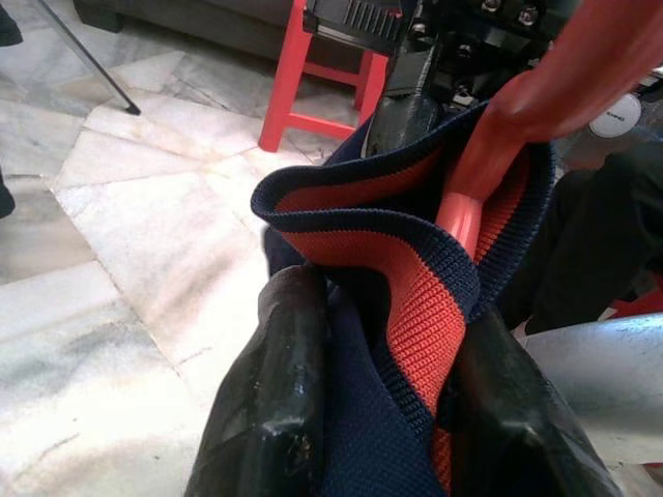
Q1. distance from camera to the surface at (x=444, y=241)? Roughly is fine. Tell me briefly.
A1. About 0.06m.

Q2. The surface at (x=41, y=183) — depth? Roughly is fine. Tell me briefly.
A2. Estimated at 0.98m.

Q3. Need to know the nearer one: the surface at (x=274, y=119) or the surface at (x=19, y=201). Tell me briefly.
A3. The surface at (x=19, y=201) sits closer.

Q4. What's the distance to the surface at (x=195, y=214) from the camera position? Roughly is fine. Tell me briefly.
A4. Close to 1.02m.

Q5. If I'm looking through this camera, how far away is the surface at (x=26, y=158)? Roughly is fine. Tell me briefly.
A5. Roughly 1.01m from the viewpoint.

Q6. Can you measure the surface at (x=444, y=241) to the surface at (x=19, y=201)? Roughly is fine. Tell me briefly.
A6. The distance is about 1.14m.

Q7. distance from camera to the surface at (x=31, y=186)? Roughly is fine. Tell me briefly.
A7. It's about 0.97m away.

